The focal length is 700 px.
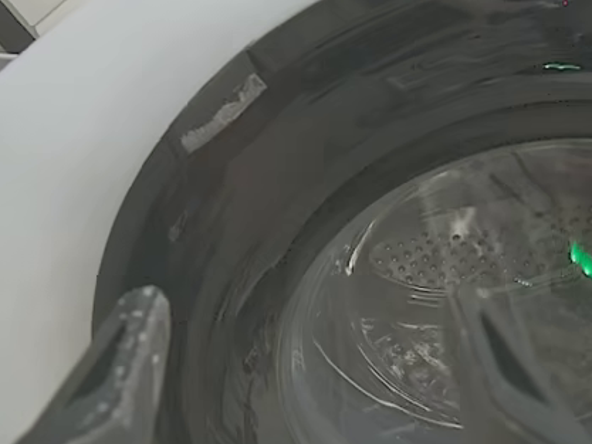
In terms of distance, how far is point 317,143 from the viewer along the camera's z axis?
0.309m

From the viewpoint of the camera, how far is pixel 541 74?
0.942 feet

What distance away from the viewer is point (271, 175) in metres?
0.317

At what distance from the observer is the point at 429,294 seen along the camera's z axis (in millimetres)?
419

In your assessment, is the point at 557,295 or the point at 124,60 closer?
the point at 124,60

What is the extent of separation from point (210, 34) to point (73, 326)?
0.201 m

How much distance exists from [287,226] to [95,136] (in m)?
0.104

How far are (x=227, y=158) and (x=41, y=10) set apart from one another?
30.54 inches

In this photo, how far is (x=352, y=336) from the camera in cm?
42.9

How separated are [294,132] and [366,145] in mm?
33

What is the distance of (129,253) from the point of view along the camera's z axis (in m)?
0.339

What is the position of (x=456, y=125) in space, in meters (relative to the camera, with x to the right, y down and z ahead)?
(0.070, -0.042, 0.307)

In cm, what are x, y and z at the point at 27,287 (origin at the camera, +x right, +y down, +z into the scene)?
(-15.4, 3.8, 40.4)

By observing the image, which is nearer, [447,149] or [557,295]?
[447,149]

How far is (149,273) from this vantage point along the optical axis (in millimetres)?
344

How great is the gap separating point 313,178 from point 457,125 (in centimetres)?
6.8

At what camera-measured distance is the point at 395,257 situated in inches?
15.82

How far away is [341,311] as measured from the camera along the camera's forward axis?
0.413m

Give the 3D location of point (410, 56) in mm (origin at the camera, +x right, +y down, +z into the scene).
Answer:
(46, -67, 284)

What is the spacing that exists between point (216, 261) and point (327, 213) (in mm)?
59
